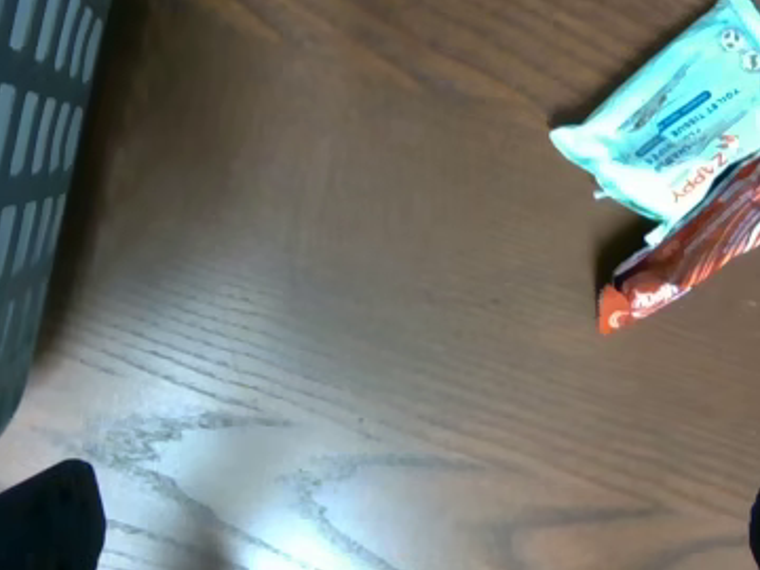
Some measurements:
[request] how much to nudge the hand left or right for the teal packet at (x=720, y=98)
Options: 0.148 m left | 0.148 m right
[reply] 0.148 m right
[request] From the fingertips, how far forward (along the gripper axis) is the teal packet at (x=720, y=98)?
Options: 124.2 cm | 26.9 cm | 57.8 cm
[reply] 26.9 cm
